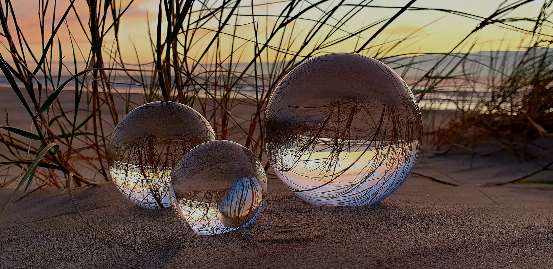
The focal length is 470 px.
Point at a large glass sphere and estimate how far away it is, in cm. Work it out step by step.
Pixel: (343, 130)
Edges: (265, 120), (420, 140)
Span in the image = sqrt((420 - 265)^2 + (140 - 120)^2) = 156 px
Actual span: about 10.0 cm
Depth = focal length * actual span / span in the image = 470 * 10.0 / 156 = 30.1 cm
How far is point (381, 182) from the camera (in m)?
0.305
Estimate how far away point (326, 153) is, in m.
0.291
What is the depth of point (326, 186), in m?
0.307
